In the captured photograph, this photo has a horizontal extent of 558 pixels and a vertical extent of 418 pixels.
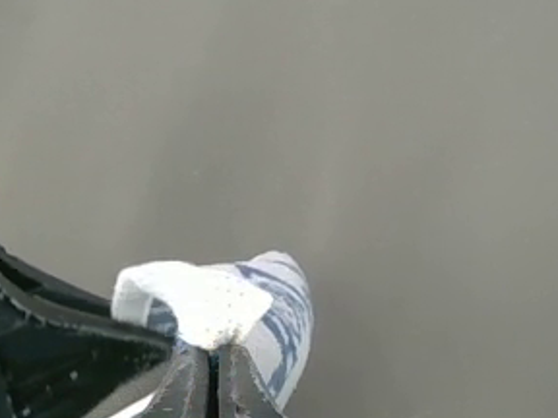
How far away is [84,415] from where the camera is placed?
308mm

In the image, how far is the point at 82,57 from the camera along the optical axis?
21.97 inches

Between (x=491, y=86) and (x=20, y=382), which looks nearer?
(x=20, y=382)

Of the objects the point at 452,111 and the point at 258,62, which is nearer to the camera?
the point at 452,111

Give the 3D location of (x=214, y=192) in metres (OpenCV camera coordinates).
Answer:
(-0.043, -0.010, 0.496)

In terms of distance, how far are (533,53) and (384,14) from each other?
101 mm

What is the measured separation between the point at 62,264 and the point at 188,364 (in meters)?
0.39

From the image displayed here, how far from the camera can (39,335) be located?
0.28 metres

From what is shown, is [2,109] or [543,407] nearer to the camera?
[543,407]

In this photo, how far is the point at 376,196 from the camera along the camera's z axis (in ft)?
1.56

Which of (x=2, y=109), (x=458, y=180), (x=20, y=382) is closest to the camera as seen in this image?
(x=20, y=382)

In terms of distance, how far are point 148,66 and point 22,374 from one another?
31.3 centimetres

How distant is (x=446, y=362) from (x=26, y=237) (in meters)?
0.28

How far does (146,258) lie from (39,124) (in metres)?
0.14

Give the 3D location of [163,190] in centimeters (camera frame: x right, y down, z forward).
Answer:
(-7.7, -1.2, 50.2)

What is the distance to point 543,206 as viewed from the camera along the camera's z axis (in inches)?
18.01

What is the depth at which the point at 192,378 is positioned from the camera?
0.12m

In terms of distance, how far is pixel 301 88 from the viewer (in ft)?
1.70

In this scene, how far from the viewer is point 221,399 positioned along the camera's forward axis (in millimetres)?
110

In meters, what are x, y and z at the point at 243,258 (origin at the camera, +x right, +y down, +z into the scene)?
(-0.023, 0.031, 0.473)

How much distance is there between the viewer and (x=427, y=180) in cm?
47.5

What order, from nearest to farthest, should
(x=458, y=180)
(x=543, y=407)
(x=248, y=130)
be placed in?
(x=543, y=407), (x=458, y=180), (x=248, y=130)

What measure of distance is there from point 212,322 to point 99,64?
17.53 inches
